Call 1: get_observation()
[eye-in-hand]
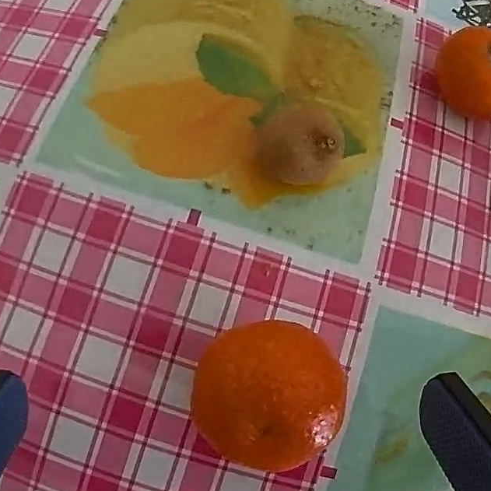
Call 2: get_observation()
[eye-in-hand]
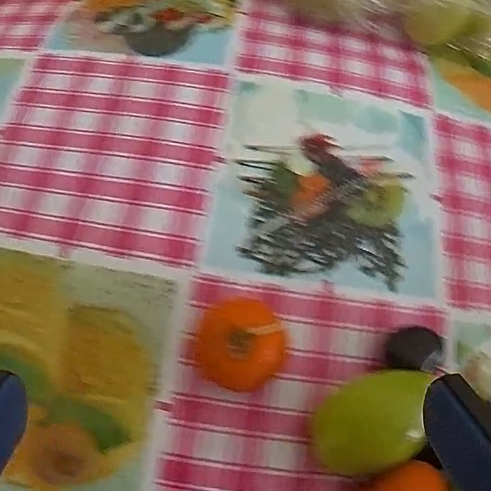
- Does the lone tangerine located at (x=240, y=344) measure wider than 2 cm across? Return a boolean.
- True
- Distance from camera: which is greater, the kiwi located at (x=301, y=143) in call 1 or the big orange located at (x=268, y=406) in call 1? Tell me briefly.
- The kiwi.
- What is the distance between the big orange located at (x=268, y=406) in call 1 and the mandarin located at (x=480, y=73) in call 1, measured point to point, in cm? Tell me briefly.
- ~13.2 cm
